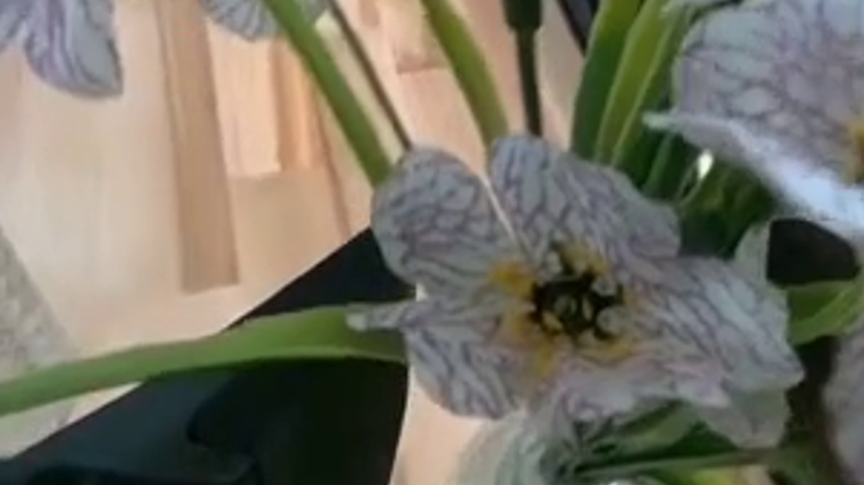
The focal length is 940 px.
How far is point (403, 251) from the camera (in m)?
0.09
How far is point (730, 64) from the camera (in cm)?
8.0
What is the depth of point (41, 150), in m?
0.42
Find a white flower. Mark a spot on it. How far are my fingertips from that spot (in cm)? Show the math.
Where the fingertips would meet: at (617, 267), depth: about 10.9 cm
White flower: at (578, 328), depth: about 8.6 cm
Ahead = object depth - fingertip depth = 8.6 - 10.9 = -2.3 cm
Right of the fingertips: about -0.6 cm
Down from the fingertips: about 0.2 cm
Straight-line distance = sqrt(ahead^2 + right^2 + down^2) = sqrt((-2.3)^2 + (-0.6)^2 + 0.2^2) = 2.4 cm
